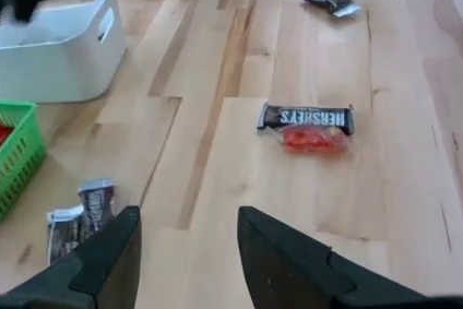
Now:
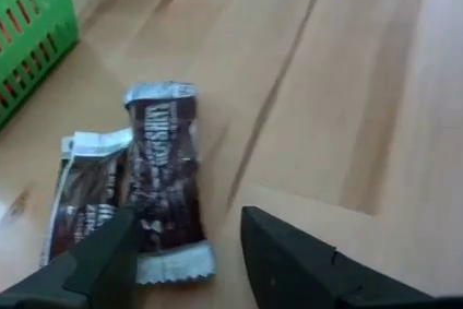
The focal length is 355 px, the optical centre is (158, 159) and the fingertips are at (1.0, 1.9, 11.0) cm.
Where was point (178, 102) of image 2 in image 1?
[104, 189]
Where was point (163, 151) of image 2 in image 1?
[98, 214]
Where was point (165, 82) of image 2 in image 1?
[98, 179]
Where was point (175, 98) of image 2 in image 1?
[103, 187]
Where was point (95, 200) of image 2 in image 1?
[69, 240]
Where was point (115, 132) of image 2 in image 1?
[74, 207]
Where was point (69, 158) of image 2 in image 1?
[52, 223]
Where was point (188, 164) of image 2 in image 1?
[110, 219]
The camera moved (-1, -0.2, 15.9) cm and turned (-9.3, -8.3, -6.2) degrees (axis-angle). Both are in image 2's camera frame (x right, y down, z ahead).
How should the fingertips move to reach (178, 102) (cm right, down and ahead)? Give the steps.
Match in image 1: (104, 189)
Lens distortion: small, but the shift is too small to rely on once the turn is undone
Depth ~ 14.4 cm
Right of the camera = (x - centre x) * depth / focal length = (178 - 158) * 14.4 / 355 = 0.8 cm
Down from the camera = (y - centre y) * depth / focal length = (102 - 159) * 14.4 / 355 = -2.3 cm
Offset = (right, down, depth) - fingertips = (0.8, -2.3, 14.4) - (1.0, 1.9, 11.0) = (-0.2, -4.2, 3.4) cm
Would the fingertips close on that exact spot? no
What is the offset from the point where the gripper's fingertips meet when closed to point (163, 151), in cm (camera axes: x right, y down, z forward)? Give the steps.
Match in image 1: (98, 214)
Lens distortion: small
Corrected for the turn = (98, 214) rotated by (9.3, 8.3, 6.2) degrees = (148, 152)
Parallax in x = 148 - 163 = -15 px
Pixels from centre = 148 - 158 = -10 px
Depth = (focal length * move right - pixels from centre * move ahead) / parallax = (355 * (-1) - (-10) * 15.9) / (-15) = (-355 - (-159)) / (-15) = -196 / (-15) = 13.1 cm
Right of the camera = (x - centre x) * depth / focal length = (163 - 158) * 13.1 / 355 = 0.2 cm
Down from the camera = (y - centre y) * depth / focal length = (151 - 159) * 13.1 / 355 = -0.3 cm
Offset = (right, down, depth) - fingertips = (0.2, -0.3, 13.1) - (1.0, 1.9, 11.0) = (-0.8, -2.2, 2.1) cm
Would the fingertips close on that exact spot? no
